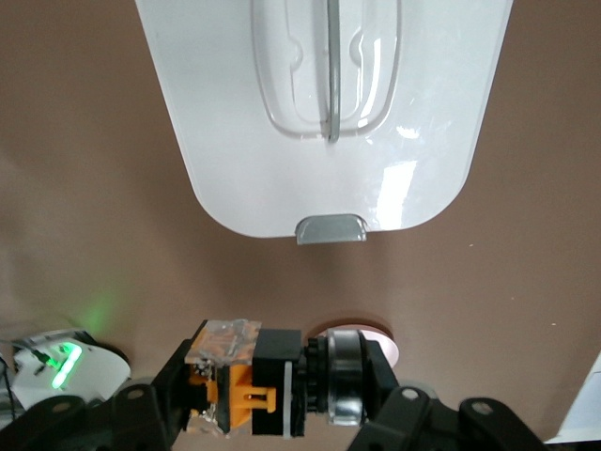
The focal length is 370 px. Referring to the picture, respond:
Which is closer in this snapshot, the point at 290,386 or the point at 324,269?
the point at 290,386

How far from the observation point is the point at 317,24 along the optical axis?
23.4 centimetres

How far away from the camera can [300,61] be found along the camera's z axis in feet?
0.815

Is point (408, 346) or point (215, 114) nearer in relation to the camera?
point (215, 114)

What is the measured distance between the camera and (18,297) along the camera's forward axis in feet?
2.022

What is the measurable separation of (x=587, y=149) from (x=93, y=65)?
596mm

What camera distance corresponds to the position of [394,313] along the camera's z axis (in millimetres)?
652

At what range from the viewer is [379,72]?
254mm

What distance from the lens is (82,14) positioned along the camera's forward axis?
1.182 feet

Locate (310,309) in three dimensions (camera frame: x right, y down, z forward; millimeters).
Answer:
(12, 141, 644)

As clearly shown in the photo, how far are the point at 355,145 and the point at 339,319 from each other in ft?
1.449

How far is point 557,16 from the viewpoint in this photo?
1.199ft

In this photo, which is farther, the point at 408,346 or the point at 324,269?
the point at 408,346

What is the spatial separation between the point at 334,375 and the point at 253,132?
0.201 meters

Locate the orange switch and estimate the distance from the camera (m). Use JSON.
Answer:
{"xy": [246, 387], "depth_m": 0.125}

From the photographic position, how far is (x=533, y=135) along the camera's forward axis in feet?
1.459

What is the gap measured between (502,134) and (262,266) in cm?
37.8

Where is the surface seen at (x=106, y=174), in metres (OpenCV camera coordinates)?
(-0.256, -0.072, 0.470)
